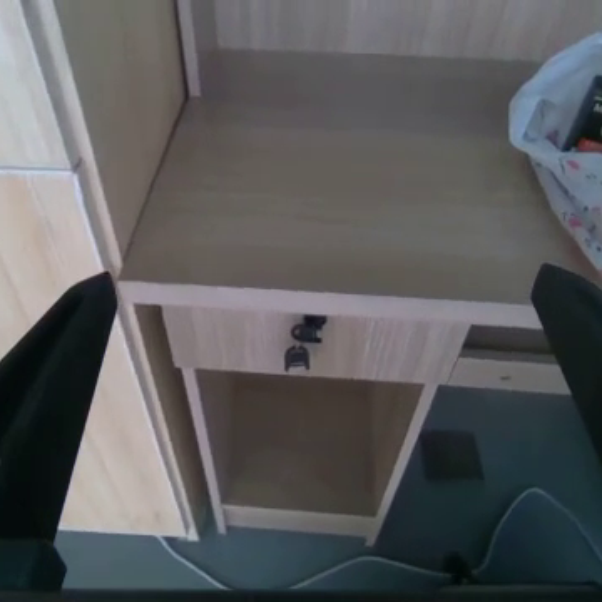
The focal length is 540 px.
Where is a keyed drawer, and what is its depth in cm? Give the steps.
Pixel: (224, 340)
Edge pixels: (169, 337), (458, 354)
Span in pixels = sqrt((458 - 169)**2 + (354 - 337)**2) = 289 px
Physical span ~ 28.3 cm
Distance from the camera = focal length * physical span / span in pixels = 540 * 28.3 / 289 = 52.9 cm
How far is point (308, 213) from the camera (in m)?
0.527
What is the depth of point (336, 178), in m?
0.560
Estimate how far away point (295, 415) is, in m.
1.051
